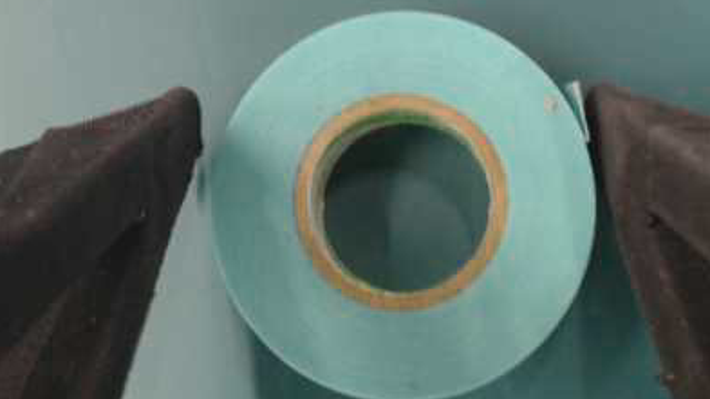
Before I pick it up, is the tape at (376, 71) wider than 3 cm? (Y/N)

Y

